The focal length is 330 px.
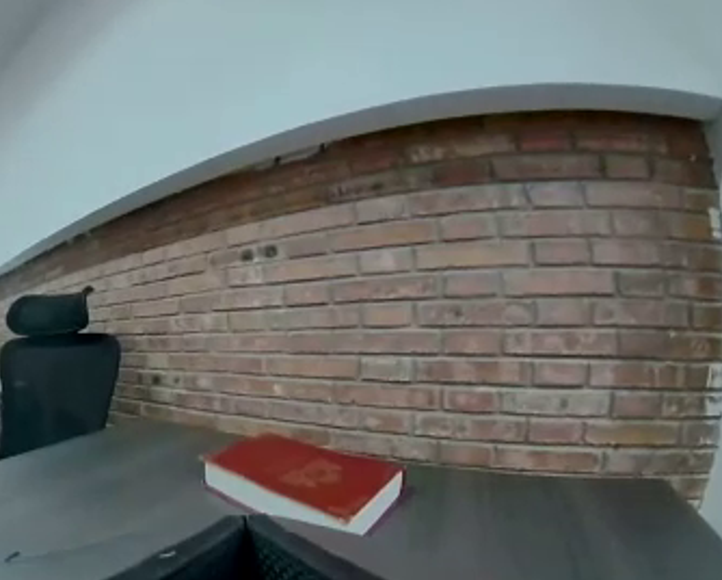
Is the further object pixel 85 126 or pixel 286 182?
pixel 85 126

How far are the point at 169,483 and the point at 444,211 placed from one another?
2.553ft

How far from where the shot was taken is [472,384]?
70.7cm

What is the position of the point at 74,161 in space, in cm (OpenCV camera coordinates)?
(-103.9, -56.8, 92.7)

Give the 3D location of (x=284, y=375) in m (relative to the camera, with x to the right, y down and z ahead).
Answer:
(-0.192, 0.220, 0.809)

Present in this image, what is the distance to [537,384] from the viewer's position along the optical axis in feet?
2.221

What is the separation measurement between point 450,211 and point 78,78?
1541mm

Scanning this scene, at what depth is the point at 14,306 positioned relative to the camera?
70.1 cm

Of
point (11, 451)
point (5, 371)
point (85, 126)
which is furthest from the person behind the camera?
point (85, 126)

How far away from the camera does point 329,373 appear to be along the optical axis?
2.561ft

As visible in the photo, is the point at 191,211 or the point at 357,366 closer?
the point at 357,366

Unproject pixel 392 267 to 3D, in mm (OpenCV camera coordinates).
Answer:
(71, -51, 770)

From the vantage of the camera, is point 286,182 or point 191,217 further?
point 191,217

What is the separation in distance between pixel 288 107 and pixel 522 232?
0.562 m

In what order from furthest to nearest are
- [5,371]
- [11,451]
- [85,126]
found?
[85,126] > [5,371] > [11,451]

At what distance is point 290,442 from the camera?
538mm

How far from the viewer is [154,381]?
928mm

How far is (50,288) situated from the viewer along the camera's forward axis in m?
1.153

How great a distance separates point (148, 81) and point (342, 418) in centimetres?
117.8

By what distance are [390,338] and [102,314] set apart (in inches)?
43.77

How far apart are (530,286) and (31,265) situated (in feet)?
7.269

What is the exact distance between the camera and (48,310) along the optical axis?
0.729 metres

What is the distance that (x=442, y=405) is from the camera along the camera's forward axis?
715 mm
